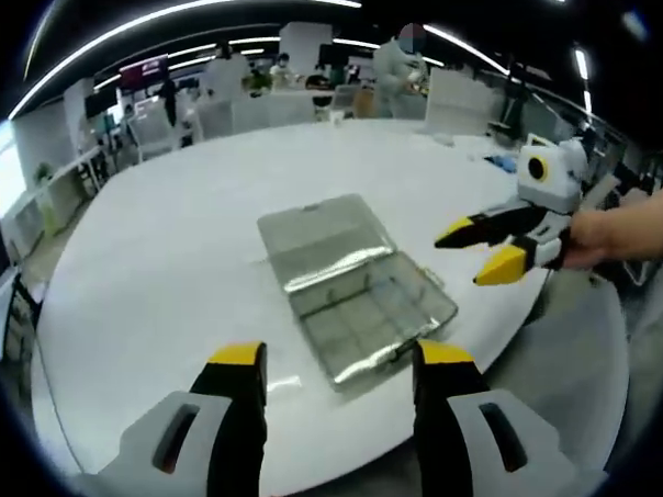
- What's the depth to the spot at (x=159, y=117)? No need to be exact. Reply in plain English.
- Approximately 132 cm.
- What's the depth to the white worktop at pixel (x=161, y=262)? No need to be exact. Reply in plain English.
- Approximately 34 cm.
- What's the depth to the spot at (x=145, y=277)? No need to be exact. Reply in plain English.
- Approximately 31 cm.
- What's the depth to the spot at (x=476, y=270)? No need to be exact. Reply in plain English.
- Approximately 34 cm.
- What's the depth to the spot at (x=341, y=79)? No need to be exact. Reply in plain English.
- Approximately 308 cm.
